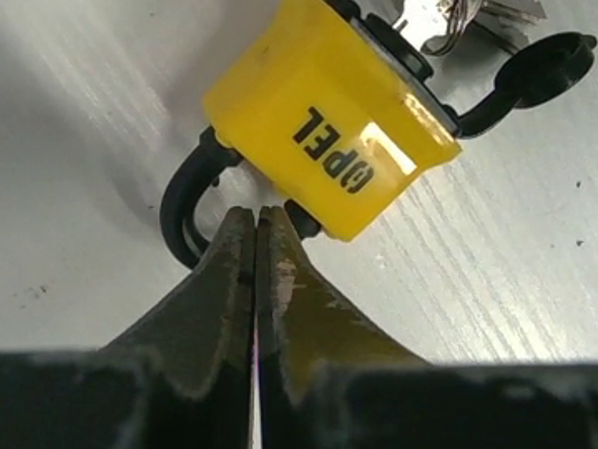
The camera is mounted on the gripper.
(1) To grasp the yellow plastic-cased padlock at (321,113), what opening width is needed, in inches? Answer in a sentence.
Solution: From the image, the width of the yellow plastic-cased padlock at (321,113) is estimated at 1.7 inches.
